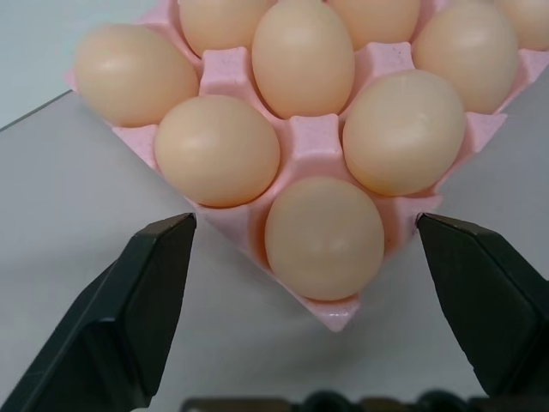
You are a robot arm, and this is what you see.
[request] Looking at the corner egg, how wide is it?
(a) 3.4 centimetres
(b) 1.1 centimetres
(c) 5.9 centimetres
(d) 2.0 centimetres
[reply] a
